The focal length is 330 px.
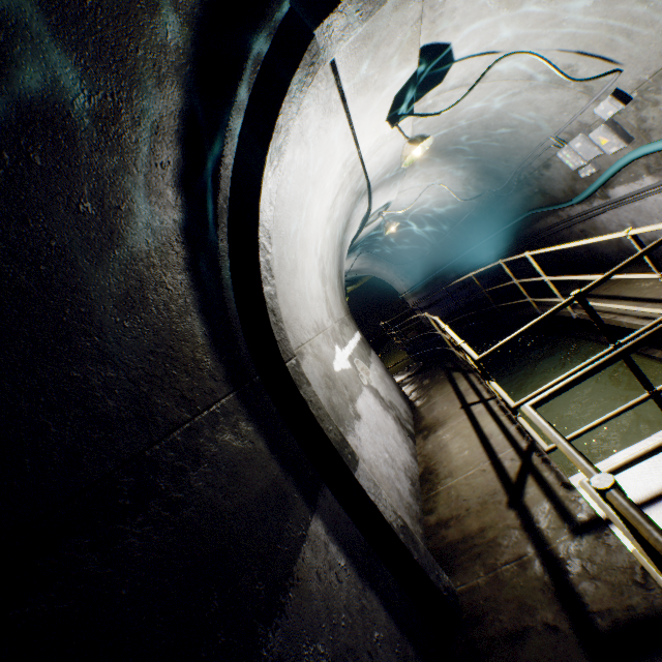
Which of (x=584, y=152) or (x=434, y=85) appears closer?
(x=434, y=85)

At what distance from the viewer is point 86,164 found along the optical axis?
3.96 feet

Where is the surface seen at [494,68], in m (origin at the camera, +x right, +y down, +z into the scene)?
(1.93, -3.09, 3.90)

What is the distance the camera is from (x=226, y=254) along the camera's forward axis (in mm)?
2213

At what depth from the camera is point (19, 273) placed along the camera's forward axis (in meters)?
1.00

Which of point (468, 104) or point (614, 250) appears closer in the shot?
point (468, 104)

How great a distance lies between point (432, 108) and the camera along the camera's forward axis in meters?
4.57

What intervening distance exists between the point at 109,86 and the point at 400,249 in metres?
10.4

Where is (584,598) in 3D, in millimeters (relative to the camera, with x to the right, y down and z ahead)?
(1504, 1584, 1961)

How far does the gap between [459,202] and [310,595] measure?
28.6ft

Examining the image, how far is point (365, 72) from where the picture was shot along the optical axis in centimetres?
284

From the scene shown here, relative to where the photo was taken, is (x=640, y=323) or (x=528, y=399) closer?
(x=528, y=399)

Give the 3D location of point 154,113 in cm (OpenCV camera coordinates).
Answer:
(-78, -96, 147)

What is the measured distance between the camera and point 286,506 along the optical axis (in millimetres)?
1874

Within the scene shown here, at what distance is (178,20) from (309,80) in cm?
97

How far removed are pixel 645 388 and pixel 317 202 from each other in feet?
12.0

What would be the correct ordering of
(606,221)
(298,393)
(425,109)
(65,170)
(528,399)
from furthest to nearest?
(606,221) → (425,109) → (528,399) → (298,393) → (65,170)

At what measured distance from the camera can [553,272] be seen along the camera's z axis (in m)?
7.69

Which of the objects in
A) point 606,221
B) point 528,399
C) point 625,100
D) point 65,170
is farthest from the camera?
point 606,221

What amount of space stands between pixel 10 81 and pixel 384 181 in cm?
574

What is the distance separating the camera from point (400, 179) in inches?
261

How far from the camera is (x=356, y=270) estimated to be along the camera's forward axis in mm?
12930

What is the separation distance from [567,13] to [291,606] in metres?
5.07
